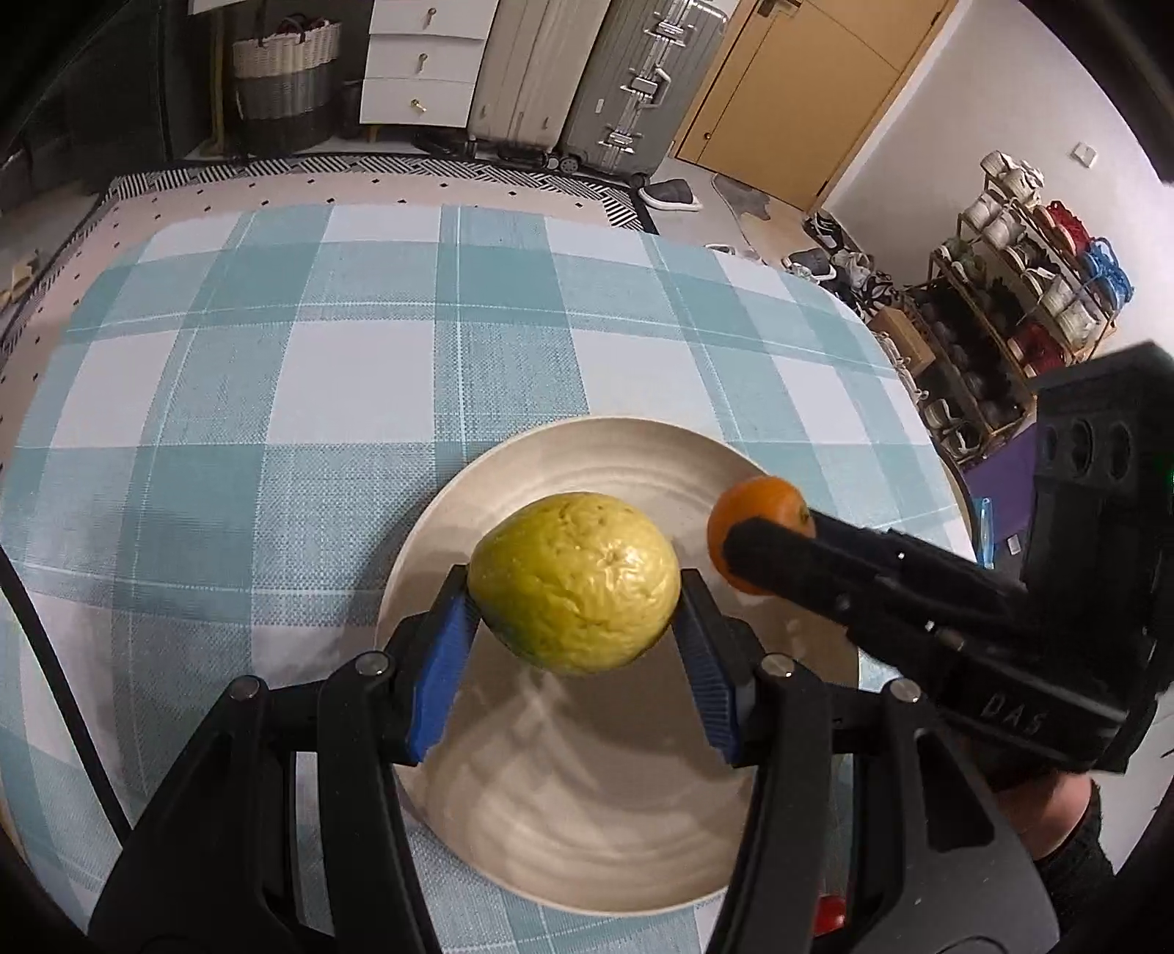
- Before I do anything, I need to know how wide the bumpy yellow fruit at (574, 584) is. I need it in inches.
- 1.8 inches
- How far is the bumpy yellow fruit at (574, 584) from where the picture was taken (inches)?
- 3.6 inches
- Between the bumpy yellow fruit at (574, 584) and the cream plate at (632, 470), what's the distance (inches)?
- 4.0 inches
